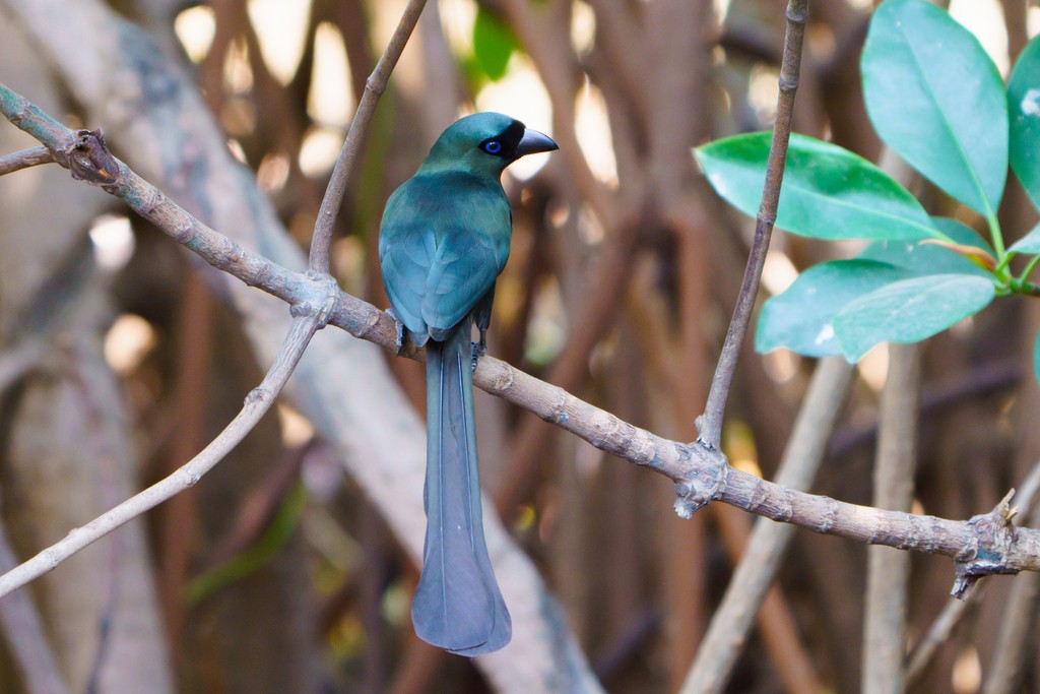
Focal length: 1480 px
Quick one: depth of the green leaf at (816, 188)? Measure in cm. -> Close to 79.4 cm.
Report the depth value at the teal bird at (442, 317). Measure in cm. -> That's 81.8 cm.
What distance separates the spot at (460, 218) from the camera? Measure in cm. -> That's 91.3 cm.
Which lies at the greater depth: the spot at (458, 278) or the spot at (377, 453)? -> The spot at (377, 453) is deeper.
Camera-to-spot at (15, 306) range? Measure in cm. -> I'd say 121.5 cm.
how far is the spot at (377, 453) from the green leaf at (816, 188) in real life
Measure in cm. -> About 36.6 cm, straight-line.
